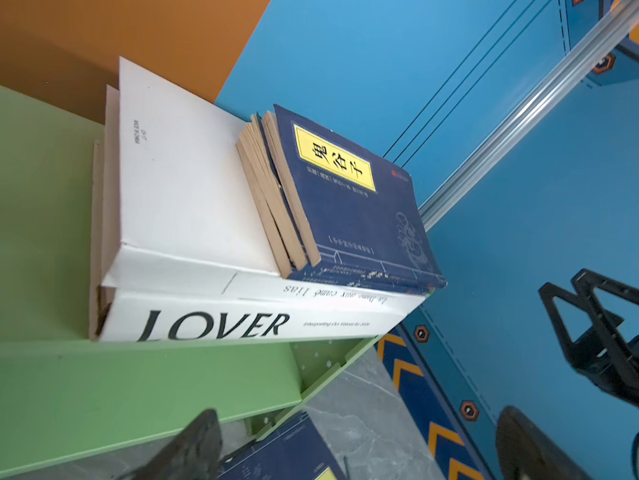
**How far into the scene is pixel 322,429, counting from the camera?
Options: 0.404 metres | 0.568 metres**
0.568 metres

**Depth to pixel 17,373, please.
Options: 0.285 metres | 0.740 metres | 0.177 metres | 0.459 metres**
0.285 metres

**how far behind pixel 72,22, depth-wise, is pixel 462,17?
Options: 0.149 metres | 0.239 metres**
0.149 metres

